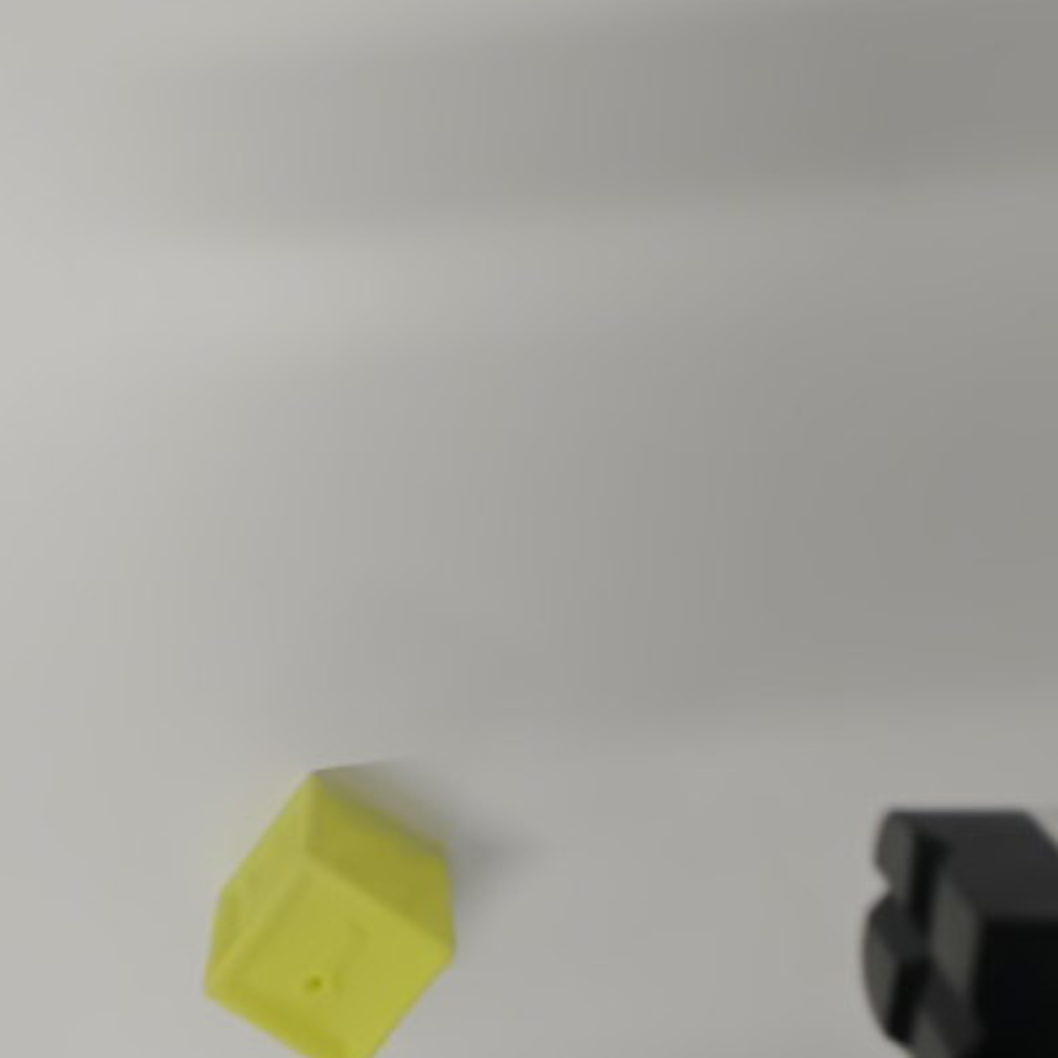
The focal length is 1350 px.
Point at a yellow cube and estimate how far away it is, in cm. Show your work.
Pixel: (335, 933)
Edges: (270, 1031), (399, 825)
Span in pixels = √((399 - 270)² + (1031 - 825)²) = 243 px
Actual span ≈ 7.5 cm
Depth = focal length · actual span / span in pixels = 1350 · 7.5 / 243 = 41.7 cm
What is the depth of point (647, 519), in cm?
42.4
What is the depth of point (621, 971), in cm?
46.2
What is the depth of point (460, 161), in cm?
39.7
